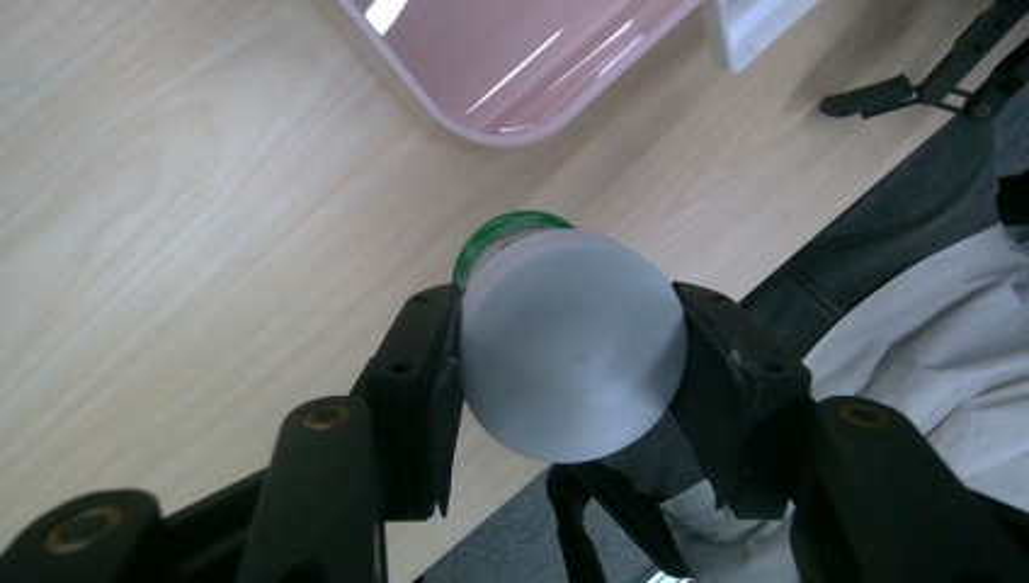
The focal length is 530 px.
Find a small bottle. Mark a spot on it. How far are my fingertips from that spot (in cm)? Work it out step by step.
Where the fingertips would meet: pixel (559, 326), depth ~ 11.4 cm
Small bottle: pixel (573, 321), depth ~ 8.4 cm
Ahead = object depth - fingertip depth = 8.4 - 11.4 = -3.0 cm
Right of the fingertips ~ 0.0 cm
Down from the fingertips ~ -0.3 cm
Distance = sqrt(ahead**2 + right**2 + down**2) = sqrt((-3.0)**2 + 0.0**2 + (-0.3)**2) = 3.0 cm
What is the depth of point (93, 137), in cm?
22.3
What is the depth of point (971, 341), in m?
0.38
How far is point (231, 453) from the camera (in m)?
0.27
